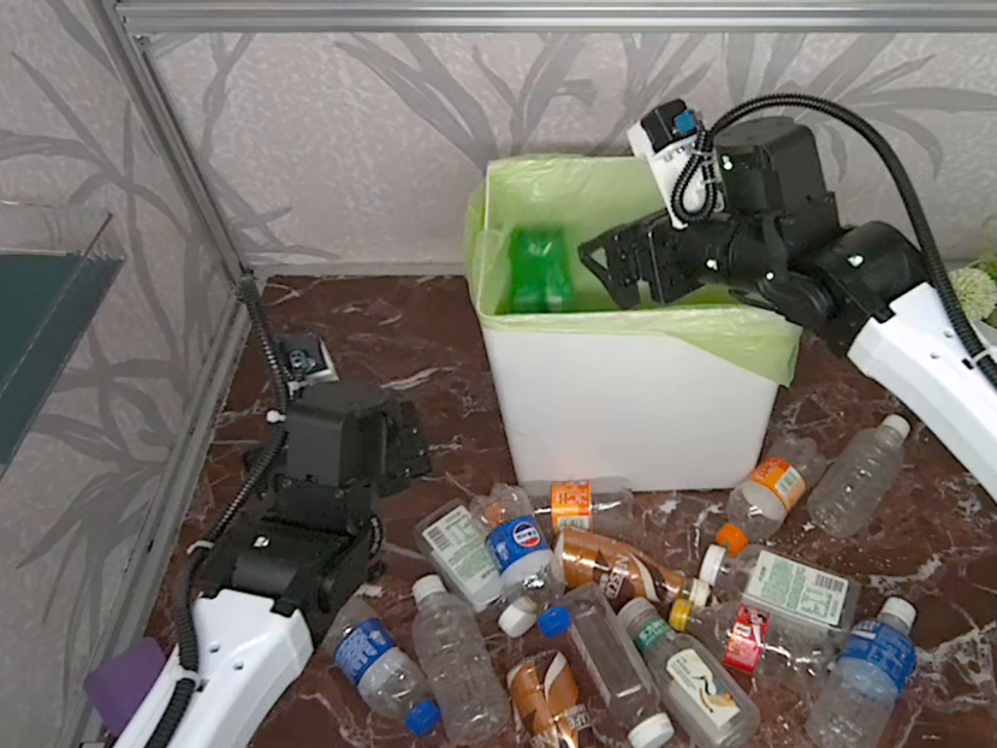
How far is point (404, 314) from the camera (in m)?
1.199
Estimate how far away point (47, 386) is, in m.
0.704
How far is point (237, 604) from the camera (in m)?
0.520
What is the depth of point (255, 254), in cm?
125.8
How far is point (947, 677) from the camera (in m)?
0.878
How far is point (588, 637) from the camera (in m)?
0.844
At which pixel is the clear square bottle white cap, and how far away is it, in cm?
(616, 659), 81.6 cm
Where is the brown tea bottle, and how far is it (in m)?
(585, 554), 0.898 m
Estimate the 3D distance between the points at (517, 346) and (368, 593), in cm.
34.6
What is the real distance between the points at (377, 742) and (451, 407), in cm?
40.0
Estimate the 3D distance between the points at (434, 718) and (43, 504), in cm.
44.7
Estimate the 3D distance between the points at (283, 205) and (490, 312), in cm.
56.9
